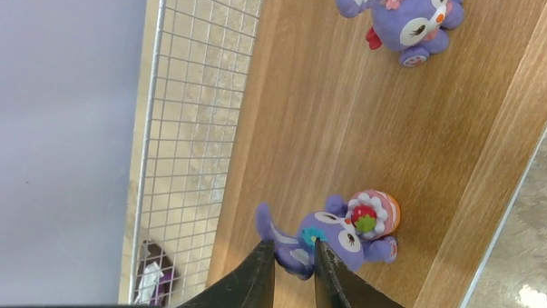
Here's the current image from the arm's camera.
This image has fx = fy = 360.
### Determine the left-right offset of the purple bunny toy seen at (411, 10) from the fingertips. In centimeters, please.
4.5 centimeters to the right

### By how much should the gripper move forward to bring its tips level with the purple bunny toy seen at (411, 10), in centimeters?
~6.2 centimeters

